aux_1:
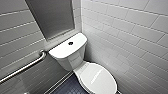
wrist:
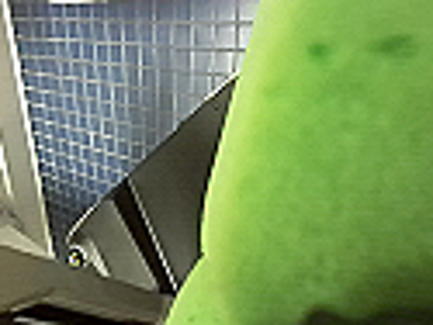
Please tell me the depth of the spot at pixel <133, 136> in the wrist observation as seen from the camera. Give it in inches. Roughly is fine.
The camera depth at the spot at pixel <133, 136> in the wrist observation is 34 in.

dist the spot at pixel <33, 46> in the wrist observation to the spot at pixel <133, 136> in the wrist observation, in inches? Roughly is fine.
Straight-line distance, the spot at pixel <33, 46> in the wrist observation to the spot at pixel <133, 136> in the wrist observation: 18 in.

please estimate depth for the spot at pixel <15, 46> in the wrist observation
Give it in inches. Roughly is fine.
Measured from the camera, the spot at pixel <15, 46> in the wrist observation is 40 in away.

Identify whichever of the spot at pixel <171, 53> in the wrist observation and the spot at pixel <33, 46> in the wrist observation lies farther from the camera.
From the camera's viewpoint, the farther of the spot at pixel <171, 53> in the wrist observation and the spot at pixel <33, 46> in the wrist observation is the spot at pixel <33, 46> in the wrist observation.

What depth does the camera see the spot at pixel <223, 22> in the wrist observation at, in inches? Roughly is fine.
The distance between the camera and the spot at pixel <223, 22> in the wrist observation comes out to 25 in.

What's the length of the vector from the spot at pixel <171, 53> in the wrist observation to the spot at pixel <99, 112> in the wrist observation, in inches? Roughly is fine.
As the crow flies, the spot at pixel <171, 53> in the wrist observation to the spot at pixel <99, 112> in the wrist observation is 13 in.

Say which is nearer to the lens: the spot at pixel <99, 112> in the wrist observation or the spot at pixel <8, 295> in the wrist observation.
Of the spot at pixel <99, 112> in the wrist observation and the spot at pixel <8, 295> in the wrist observation, the lower depth value goes to the spot at pixel <8, 295> in the wrist observation.

